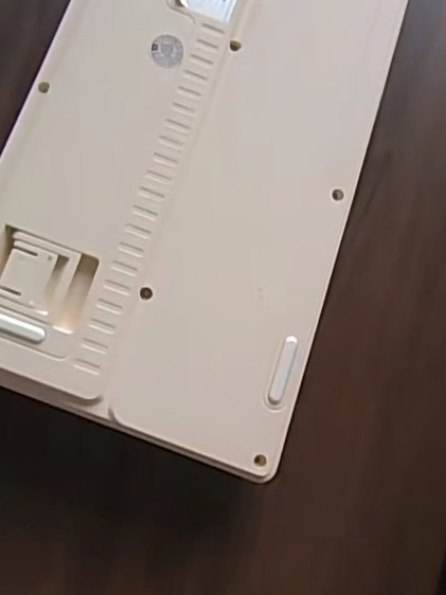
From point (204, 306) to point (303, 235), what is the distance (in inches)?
1.92

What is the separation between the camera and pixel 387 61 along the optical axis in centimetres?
27.2

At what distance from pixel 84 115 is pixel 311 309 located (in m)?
0.116

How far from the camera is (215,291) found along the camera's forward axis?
245 mm

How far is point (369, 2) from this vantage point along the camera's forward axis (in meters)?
0.268

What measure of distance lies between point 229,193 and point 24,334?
9.3 cm

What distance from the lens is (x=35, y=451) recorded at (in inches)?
10.15

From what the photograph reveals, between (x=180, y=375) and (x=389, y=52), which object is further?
(x=389, y=52)

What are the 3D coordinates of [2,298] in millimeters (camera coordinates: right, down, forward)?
(-80, -1, 227)

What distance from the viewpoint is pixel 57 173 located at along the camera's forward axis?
0.234m

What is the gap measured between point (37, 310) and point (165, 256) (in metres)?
0.051

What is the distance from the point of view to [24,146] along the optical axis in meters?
0.238

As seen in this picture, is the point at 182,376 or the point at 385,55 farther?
the point at 385,55

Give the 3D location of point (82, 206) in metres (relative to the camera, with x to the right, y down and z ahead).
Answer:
(-0.054, -0.035, 0.234)

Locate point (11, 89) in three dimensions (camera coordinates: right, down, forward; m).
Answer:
(-0.099, -0.098, 0.277)

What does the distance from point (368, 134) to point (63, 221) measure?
13.3cm

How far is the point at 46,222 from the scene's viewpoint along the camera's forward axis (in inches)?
9.09

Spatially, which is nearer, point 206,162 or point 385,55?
point 206,162

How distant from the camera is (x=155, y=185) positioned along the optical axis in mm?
240

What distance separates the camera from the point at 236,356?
0.245m
